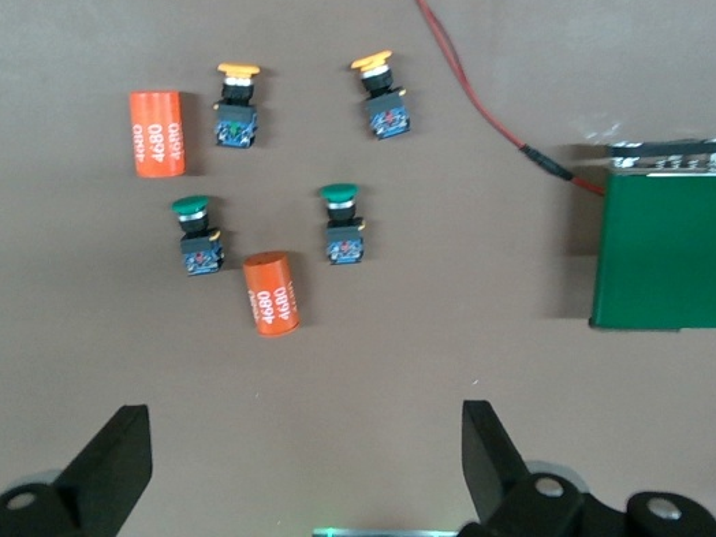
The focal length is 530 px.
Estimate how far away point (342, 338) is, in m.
0.589
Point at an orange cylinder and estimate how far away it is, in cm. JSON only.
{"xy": [157, 137], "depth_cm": 50.2}
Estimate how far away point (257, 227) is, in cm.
56.2
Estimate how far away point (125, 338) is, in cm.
59.7
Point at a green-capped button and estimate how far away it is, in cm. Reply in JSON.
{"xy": [336, 191], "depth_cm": 52.4}
